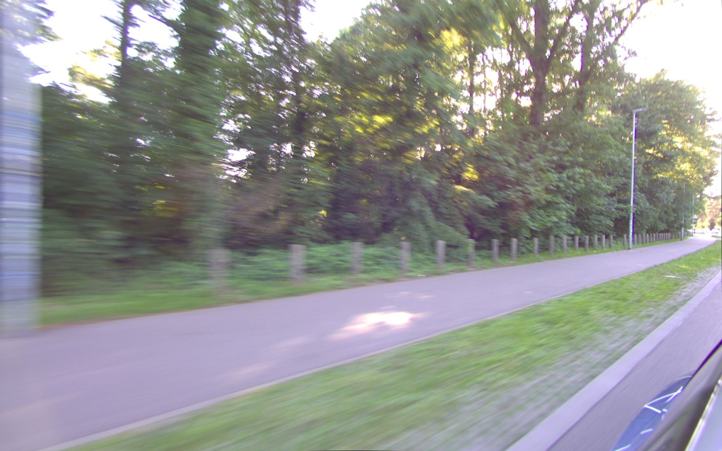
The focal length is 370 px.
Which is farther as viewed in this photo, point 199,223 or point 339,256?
point 339,256

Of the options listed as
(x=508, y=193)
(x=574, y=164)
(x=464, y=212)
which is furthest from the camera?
(x=574, y=164)

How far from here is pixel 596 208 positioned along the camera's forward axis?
73.1 ft

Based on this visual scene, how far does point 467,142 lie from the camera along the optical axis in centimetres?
1346

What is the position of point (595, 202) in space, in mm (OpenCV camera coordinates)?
(15281, -1169, 23820)

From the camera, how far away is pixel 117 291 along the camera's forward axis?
21.6 feet

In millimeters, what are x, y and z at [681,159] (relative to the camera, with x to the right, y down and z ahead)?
(26289, -4825, 30197)

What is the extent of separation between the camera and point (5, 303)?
5.47m

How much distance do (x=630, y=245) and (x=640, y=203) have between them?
3.11 meters

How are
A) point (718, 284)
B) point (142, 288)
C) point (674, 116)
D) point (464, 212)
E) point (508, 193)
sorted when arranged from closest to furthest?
point (142, 288) < point (718, 284) < point (508, 193) < point (464, 212) < point (674, 116)

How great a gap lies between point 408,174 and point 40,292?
31.9 ft

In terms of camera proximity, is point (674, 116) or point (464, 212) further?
point (674, 116)

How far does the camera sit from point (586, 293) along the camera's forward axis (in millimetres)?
7996

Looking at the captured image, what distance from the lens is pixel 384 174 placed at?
1372 cm

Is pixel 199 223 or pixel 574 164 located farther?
pixel 574 164

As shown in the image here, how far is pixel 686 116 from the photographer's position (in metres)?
34.5

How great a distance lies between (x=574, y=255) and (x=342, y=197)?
1112 centimetres

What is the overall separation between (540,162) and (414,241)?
7.43 metres

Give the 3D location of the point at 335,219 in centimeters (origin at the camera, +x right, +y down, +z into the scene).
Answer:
(-84, -6, 1536)

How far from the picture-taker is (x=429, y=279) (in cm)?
931

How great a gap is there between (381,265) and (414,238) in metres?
2.69

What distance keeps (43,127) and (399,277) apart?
9.51 metres

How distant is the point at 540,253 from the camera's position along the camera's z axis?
16.7m
